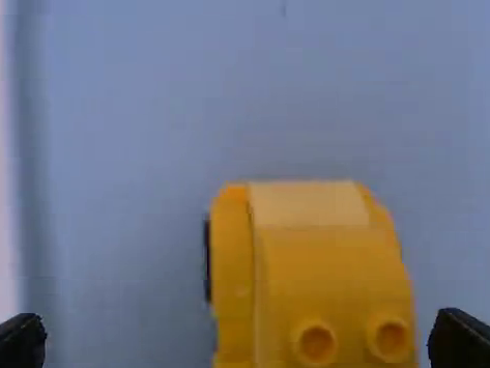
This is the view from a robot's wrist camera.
Prompt: the yellow curved plastic block less than 40 millimeters from the end effector fingertips
(Y/N)
Response: Y

